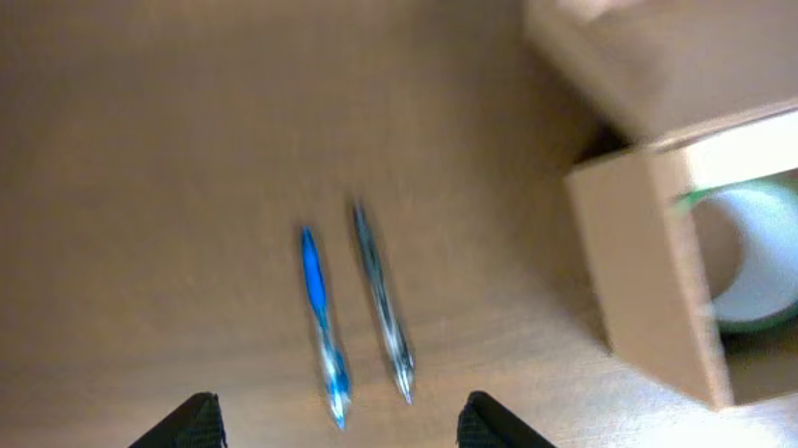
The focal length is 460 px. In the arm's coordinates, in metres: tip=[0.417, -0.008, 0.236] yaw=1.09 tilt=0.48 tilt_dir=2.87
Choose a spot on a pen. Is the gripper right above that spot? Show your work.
Pen: at (337, 379)
Going straight down, the gripper lands at: (382, 304)
Offset right in the image ≈ -0.032 m
Offset up in the image ≈ -0.055 m
Image right, in the arm's axes = (cos(yaw), sin(yaw)) = (cos(1.09), sin(1.09)) = (0.462, 0.887)
Image up, in the arm's axes = (-sin(yaw), cos(yaw)) = (-0.887, 0.462)
Move = offset right × image right + offset up × image up = -0.032 × (0.462, 0.887) + (-0.055) × (-0.887, 0.462) = (0.034, -0.054) m
New position = tip + move = (0.417, -0.008) + (0.034, -0.054) = (0.451, -0.062) m
Length of the move = √(0.034² + (-0.054)²) = 0.064 m
Lined up (within 0.02 m)? 0.064 ≥ 0.02, so no
